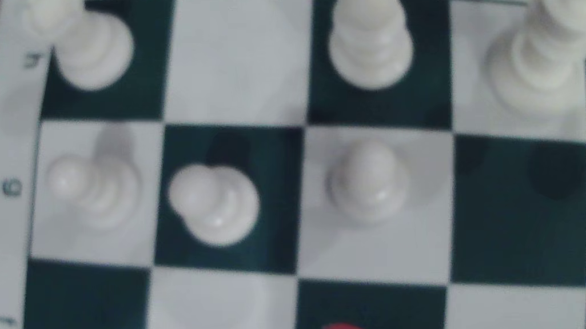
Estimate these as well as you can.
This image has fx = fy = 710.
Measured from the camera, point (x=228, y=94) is 7.3 inches away.
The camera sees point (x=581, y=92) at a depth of 6.8 inches.
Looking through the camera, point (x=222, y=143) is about 7.2 inches away.
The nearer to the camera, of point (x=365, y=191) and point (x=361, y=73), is point (x=365, y=191).
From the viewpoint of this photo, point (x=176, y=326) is 6.9 inches away.
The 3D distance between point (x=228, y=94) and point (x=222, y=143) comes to 0.5 inches.
